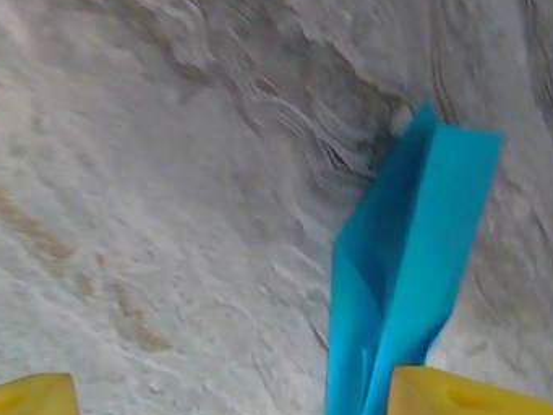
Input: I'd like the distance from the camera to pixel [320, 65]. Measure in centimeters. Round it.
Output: approximately 28 centimeters
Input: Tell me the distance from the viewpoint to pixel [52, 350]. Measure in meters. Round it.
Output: approximately 0.20 meters
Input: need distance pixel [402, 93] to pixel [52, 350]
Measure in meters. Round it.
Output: approximately 0.21 meters
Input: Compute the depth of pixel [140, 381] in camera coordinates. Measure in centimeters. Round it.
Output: approximately 23 centimeters
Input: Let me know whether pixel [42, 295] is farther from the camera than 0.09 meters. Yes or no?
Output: yes
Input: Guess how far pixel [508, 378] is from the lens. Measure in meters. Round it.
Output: approximately 0.42 meters
